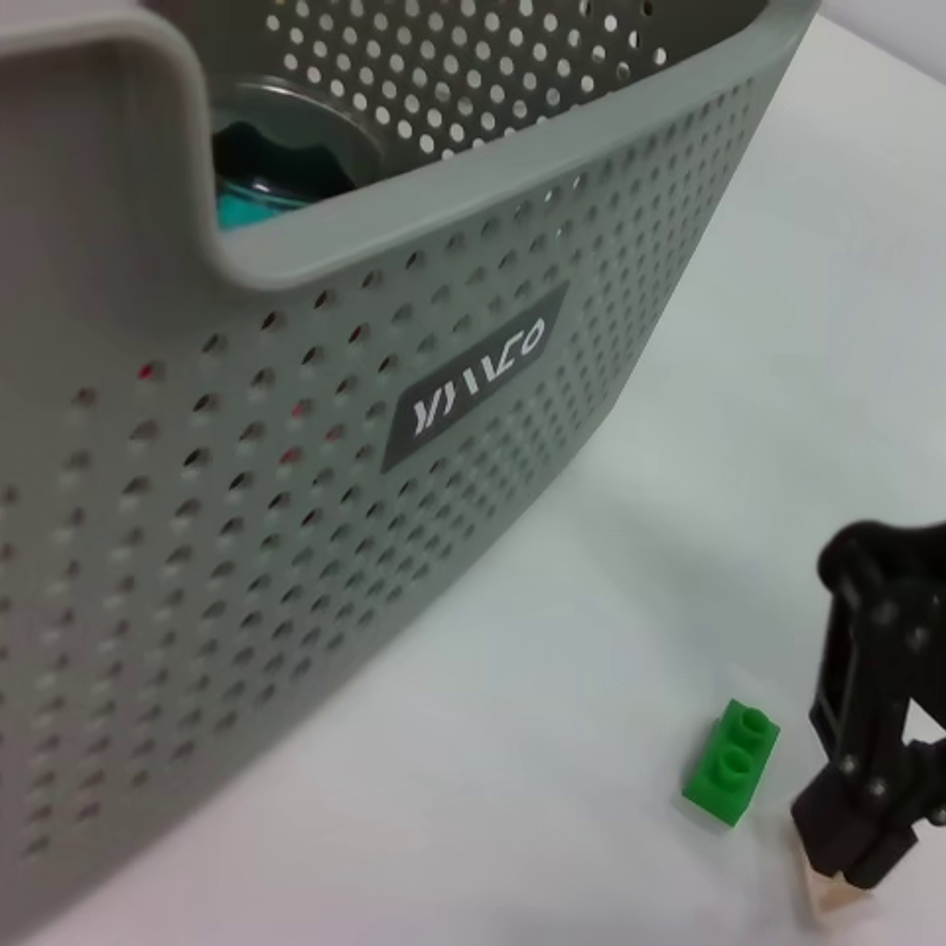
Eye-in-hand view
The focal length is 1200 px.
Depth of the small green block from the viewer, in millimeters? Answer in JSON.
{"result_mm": 308}
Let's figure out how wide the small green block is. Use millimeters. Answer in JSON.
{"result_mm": 16}
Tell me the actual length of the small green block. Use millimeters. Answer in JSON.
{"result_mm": 31}
